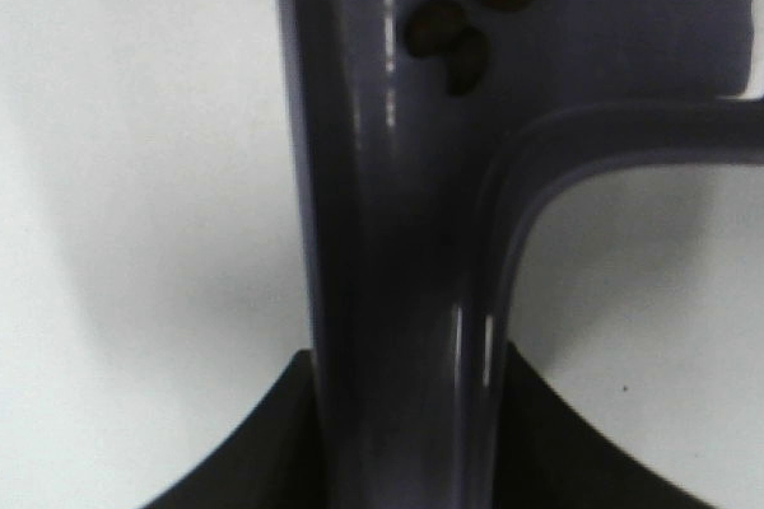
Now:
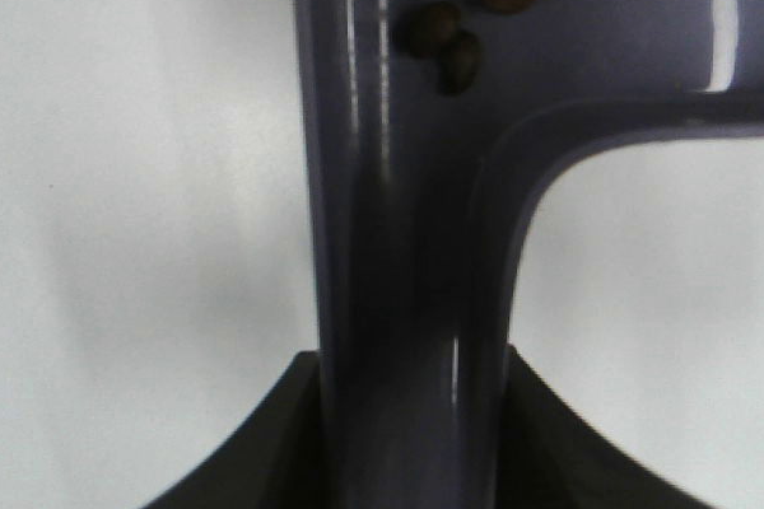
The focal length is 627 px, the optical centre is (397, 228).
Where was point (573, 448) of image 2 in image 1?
on the gripper
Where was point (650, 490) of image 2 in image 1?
on the gripper
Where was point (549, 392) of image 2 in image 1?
on the gripper
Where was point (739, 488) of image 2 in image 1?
out of view
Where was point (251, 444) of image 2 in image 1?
on the gripper
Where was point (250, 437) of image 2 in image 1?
on the gripper
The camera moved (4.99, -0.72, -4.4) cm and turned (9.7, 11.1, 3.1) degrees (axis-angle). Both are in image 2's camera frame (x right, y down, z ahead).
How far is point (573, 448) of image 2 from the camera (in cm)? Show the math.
Match in image 1: it moves with the camera, so can't triangulate
Depth by eye ~ 8.2 cm
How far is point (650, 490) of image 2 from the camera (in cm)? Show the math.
Match in image 1: it moves with the camera, so can't triangulate
Depth by eye ~ 7.2 cm
